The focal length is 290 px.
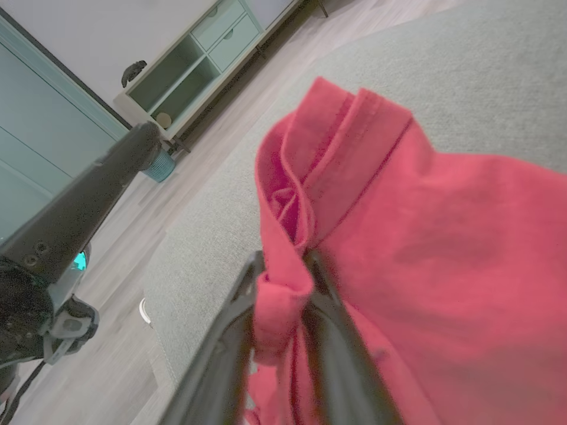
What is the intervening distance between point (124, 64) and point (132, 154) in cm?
255.5

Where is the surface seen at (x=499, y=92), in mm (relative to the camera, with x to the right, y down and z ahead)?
(140, -78, 192)

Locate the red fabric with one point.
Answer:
(462, 265)

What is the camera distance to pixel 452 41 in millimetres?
279

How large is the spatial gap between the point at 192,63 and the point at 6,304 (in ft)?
8.273

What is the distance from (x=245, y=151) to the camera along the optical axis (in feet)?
1.474

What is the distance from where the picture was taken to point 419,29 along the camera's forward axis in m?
0.351

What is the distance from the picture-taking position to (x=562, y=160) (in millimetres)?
137

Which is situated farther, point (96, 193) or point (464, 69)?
point (464, 69)

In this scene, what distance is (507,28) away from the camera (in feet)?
0.788

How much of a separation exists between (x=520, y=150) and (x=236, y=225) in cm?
24.3

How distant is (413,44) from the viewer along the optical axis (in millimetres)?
330

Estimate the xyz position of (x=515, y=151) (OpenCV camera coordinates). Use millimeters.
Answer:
(124, -33, 157)

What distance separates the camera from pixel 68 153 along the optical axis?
2343 millimetres

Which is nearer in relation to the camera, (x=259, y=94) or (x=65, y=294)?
(x=65, y=294)

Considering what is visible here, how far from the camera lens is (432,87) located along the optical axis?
244 mm

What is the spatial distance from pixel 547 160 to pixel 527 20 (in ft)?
0.540

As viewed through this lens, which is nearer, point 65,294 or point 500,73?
point 65,294
